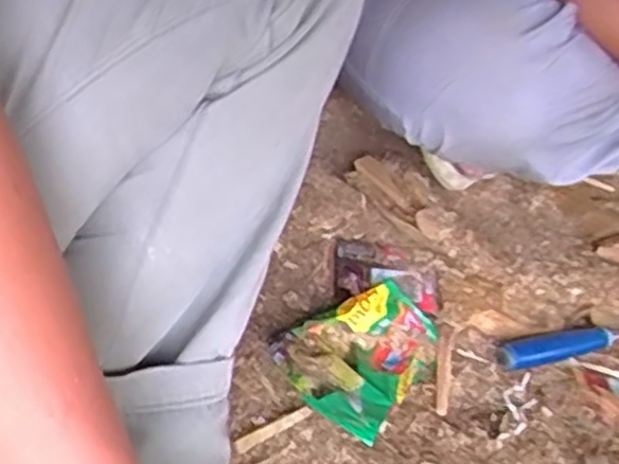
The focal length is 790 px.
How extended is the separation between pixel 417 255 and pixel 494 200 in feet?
0.603

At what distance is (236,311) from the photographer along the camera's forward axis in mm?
398

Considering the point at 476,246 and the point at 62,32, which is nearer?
the point at 62,32

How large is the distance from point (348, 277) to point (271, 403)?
15.9 cm

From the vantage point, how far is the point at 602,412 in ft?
2.072

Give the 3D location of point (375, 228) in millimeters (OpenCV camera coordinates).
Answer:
(62, -3, 771)

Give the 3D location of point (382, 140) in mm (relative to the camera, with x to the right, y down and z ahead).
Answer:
(82, -105, 927)

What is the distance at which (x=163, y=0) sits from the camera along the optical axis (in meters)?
0.300

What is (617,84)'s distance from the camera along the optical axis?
0.791m

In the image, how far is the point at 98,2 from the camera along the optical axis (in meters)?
0.295

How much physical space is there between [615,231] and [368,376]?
0.352 m

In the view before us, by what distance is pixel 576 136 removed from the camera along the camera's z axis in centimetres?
80.9

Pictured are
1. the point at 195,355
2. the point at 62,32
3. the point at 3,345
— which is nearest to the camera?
the point at 3,345

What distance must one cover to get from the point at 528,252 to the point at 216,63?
554 mm

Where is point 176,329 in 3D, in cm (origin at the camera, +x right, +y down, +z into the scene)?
(-6.4, 4.7, 37.1)

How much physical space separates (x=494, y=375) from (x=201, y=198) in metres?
0.393

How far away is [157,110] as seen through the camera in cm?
31.3

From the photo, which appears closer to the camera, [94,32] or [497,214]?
[94,32]

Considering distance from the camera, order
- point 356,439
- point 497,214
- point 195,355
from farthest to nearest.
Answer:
point 497,214 → point 356,439 → point 195,355

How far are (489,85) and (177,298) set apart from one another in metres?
0.437

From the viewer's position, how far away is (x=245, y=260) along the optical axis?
0.387 metres

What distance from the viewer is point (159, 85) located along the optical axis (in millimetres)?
307

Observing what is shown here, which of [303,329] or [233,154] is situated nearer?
[233,154]
